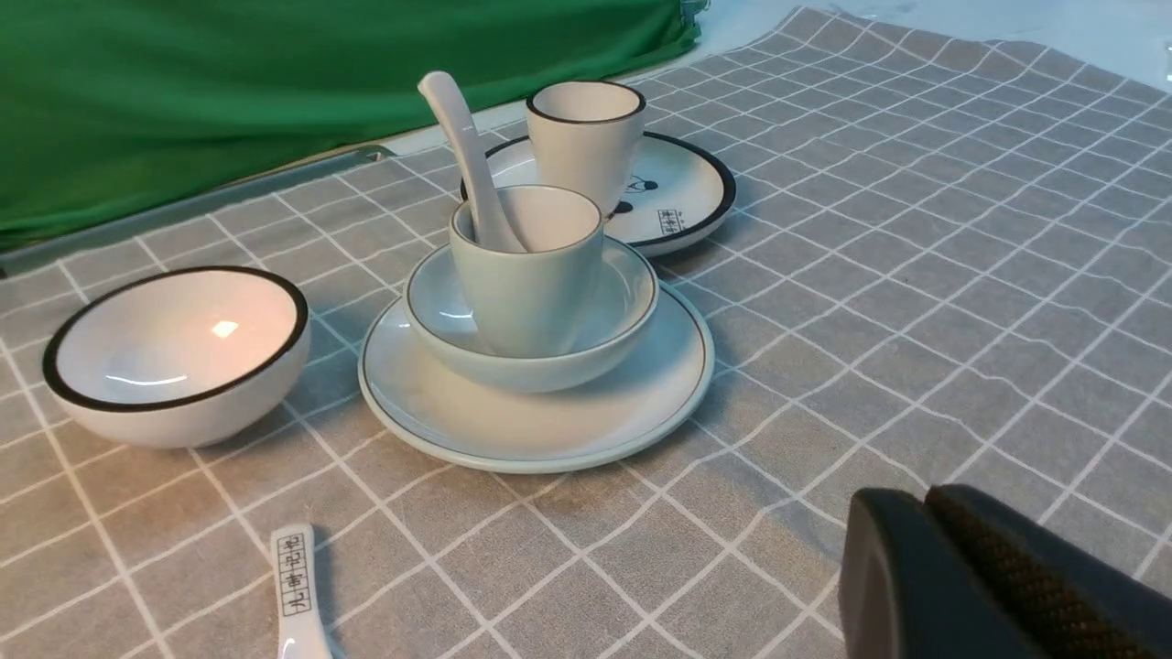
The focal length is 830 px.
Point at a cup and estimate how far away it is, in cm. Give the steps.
Pixel: (583, 115)
Endpoints: (527, 127), (634, 156)
Apparent size = sqrt((634 - 527)^2 + (156 - 127)^2) = 111 px
True size: about 7.1 cm
Depth = focal length * true size / apparent size = 830 * 7.1 / 111 = 53.1 cm
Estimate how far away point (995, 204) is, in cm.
60.0
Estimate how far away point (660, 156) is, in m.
0.631
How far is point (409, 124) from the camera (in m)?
0.695
